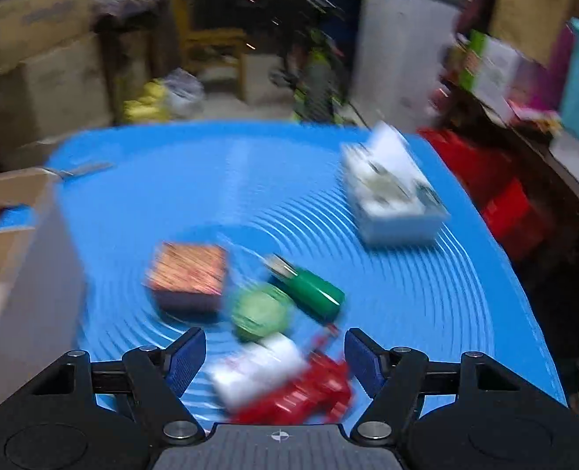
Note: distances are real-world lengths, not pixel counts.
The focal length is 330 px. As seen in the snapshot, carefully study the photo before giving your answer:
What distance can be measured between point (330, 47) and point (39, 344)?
1202 mm

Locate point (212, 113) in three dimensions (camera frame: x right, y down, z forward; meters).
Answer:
(-0.425, -0.688, 1.715)

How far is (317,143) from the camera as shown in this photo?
0.51 metres

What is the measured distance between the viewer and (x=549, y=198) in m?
0.70

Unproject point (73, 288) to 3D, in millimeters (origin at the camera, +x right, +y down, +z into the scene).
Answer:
(-191, 44, 243)

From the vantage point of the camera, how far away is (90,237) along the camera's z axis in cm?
33.1

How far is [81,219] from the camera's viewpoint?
0.35 m

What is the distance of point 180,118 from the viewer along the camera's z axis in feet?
5.23

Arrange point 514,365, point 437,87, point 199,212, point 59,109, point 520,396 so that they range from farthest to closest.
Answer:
point 437,87 > point 59,109 > point 199,212 > point 514,365 > point 520,396

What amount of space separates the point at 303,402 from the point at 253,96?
200.4cm

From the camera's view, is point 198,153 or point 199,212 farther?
point 198,153

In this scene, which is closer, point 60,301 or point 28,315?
point 28,315

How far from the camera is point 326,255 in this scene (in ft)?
1.09

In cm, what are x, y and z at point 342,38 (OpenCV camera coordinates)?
(34.1, -126.4, 181.0)

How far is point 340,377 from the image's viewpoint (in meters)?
0.21

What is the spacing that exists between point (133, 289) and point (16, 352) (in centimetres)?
14.6

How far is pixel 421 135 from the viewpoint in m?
1.06

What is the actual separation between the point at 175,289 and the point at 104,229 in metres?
0.17

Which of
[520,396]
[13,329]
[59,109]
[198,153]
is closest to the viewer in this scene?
[520,396]

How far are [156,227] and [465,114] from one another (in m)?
1.19

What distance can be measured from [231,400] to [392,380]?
14.6cm

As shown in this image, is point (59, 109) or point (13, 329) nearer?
point (13, 329)

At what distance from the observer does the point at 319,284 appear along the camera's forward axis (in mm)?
270
